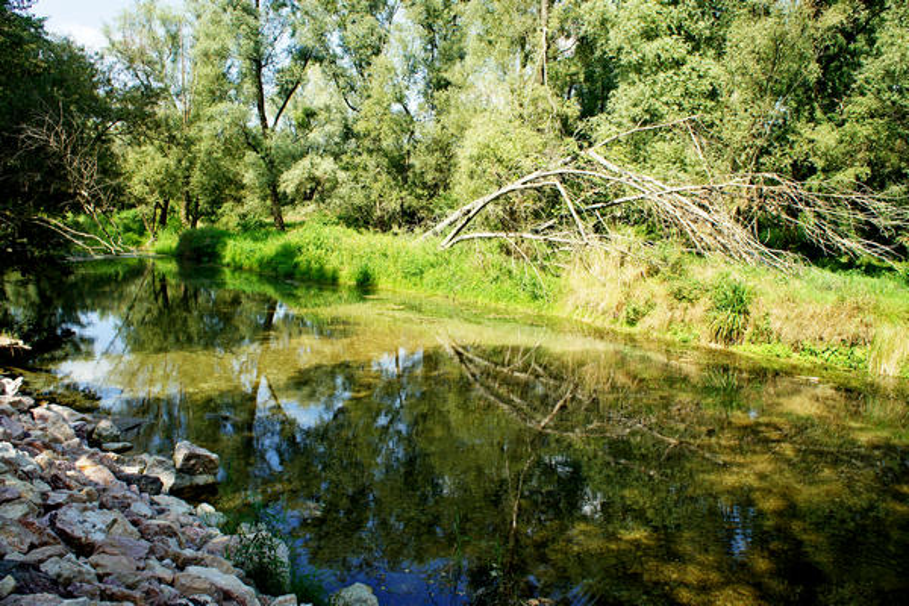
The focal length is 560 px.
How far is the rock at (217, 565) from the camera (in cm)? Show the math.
Edges: (201, 557), (238, 571)
True size ≈ 23.8 cm
Size in the image = sqrt((238 - 201)^2 + (571 - 557)^2) = 40 px
Distance from the camera = focal length * true size / size in the image = 560 * 23.8 / 40 = 333.2 cm
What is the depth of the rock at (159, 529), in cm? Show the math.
Edges: (139, 529), (177, 530)
True size ≈ 24.5 cm
Size in the image = sqrt((177 - 139)^2 + (530 - 529)^2) = 38 px
Distance from the camera = focal length * true size / size in the image = 560 * 24.5 / 38 = 361.1 cm
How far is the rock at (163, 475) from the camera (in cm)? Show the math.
Edges: (148, 457), (174, 484)
True size ≈ 33.1 cm
Size in the image = sqrt((174 - 148)^2 + (484 - 457)^2) = 37 px
Distance from the camera = focal length * true size / size in the image = 560 * 33.1 / 37 = 501.0 cm
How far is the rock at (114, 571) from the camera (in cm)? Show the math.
Edges: (92, 567), (139, 571)
True size ≈ 24.9 cm
Size in the image = sqrt((139 - 92)^2 + (571 - 567)^2) = 47 px
Distance from the camera = focal length * true size / size in the image = 560 * 24.9 / 47 = 296.7 cm
